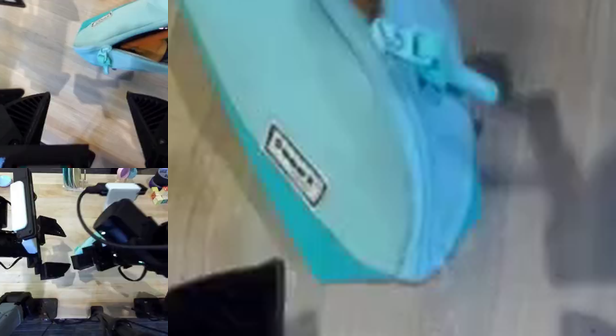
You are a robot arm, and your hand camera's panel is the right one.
Out of the bag at [317, 97] and the spot at [598, 95], closest to the camera is the bag at [317, 97].
The straight-line distance between the bag at [317, 97] and the spot at [436, 44] is 4.7 centimetres.
In this image, the depth of the spot at [459, 316] is roughly 33.8 centimetres.
The camera sees the spot at [436, 44] at a depth of 28.1 centimetres.
